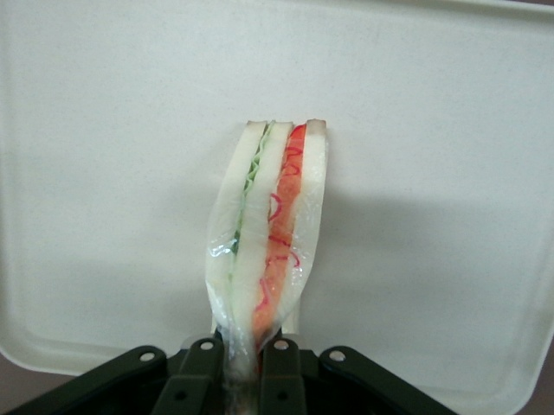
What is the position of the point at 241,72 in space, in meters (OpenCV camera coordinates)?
(-0.023, -0.083, 0.198)

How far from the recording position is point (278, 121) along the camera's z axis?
0.668 feet

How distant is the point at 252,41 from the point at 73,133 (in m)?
0.125

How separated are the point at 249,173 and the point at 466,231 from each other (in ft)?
0.492

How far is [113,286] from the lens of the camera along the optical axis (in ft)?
0.763

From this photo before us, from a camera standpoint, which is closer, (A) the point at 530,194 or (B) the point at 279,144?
(B) the point at 279,144

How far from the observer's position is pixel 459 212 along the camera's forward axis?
0.213 meters

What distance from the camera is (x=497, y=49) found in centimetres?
19.1

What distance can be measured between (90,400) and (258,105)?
165 mm

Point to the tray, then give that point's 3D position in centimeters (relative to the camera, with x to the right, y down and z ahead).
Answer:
(104,173), at (-11.2, -2.5, 21.4)

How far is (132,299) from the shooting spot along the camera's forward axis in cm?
23.4

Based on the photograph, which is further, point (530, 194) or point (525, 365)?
point (525, 365)

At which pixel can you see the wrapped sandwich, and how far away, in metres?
(270, 233), 0.137 metres

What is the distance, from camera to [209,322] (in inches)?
9.33

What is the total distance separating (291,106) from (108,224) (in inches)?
5.58

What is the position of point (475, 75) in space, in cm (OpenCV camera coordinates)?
(11.4, -7.9, 19.4)

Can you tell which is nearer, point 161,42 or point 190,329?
point 161,42

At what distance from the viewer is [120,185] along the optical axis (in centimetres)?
21.6

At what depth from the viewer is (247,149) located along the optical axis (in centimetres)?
17.4
